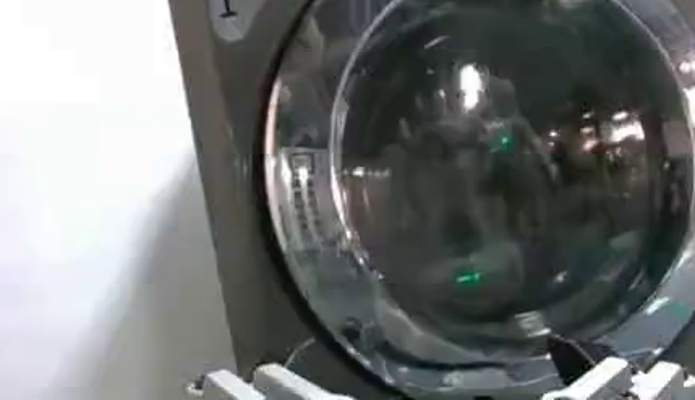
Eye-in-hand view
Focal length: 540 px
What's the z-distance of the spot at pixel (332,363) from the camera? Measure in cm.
63.5 centimetres

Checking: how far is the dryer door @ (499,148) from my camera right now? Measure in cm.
69.6 centimetres

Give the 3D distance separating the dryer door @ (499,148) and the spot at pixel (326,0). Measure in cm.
28.5 centimetres

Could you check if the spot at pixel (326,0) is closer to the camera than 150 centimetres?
Yes

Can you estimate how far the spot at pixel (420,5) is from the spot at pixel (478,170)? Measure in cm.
22.0 centimetres

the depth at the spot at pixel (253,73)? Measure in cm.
66.5 centimetres

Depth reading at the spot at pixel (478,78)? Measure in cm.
70.5 centimetres

